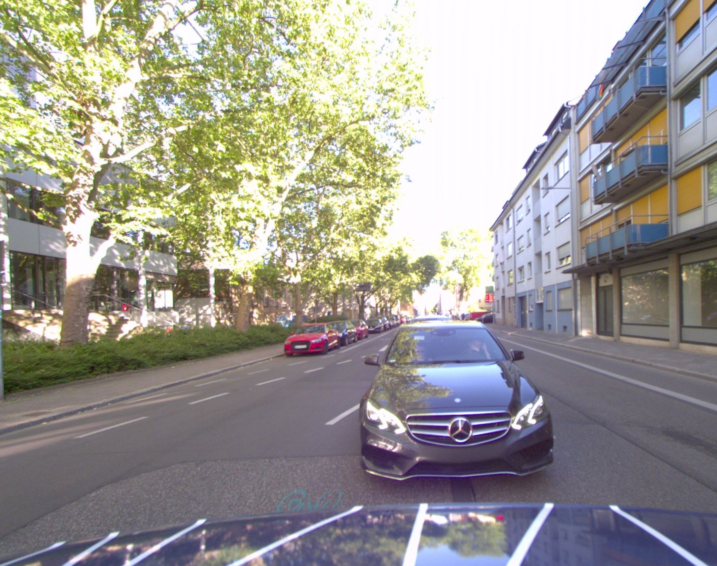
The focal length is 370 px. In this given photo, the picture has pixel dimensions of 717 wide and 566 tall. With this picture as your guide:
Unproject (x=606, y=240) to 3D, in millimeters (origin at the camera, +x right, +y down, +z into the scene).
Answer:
(10068, -1783, 13614)

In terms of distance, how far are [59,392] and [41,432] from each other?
10.3 feet

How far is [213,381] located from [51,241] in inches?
755

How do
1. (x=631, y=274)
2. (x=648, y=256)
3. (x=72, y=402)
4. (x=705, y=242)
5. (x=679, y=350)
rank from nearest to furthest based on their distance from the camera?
(x=72, y=402)
(x=705, y=242)
(x=679, y=350)
(x=648, y=256)
(x=631, y=274)

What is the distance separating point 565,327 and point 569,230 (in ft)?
19.9

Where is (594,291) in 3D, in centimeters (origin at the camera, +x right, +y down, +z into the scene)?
(1228, 36, 1729)

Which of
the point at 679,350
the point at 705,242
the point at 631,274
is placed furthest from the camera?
the point at 631,274

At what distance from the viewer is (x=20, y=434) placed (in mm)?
7006

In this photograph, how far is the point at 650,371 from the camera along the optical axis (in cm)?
898

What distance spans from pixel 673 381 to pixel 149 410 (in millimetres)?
11792

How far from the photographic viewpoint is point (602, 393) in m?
6.68

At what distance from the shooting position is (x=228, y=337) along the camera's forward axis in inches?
738

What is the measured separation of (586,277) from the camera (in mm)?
18878

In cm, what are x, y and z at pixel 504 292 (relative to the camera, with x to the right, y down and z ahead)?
(1725, 100, 4069)

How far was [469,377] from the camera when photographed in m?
3.95

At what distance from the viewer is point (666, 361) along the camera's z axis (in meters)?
9.50

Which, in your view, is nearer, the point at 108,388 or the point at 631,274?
the point at 108,388

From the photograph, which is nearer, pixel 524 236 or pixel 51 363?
pixel 51 363

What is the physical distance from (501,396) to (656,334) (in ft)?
44.6

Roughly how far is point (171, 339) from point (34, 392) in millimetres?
6537

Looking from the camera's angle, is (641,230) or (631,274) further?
(631,274)

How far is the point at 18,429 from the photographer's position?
724 centimetres

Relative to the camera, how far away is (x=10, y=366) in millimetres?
9702
